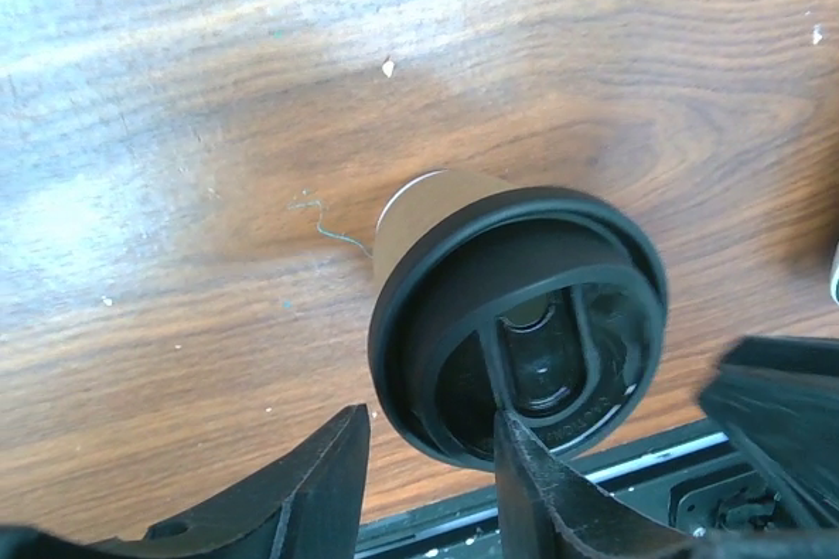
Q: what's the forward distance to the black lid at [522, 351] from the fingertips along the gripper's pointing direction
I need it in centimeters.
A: 1.6 cm.
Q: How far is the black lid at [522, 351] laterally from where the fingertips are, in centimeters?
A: 2.5 cm to the right.
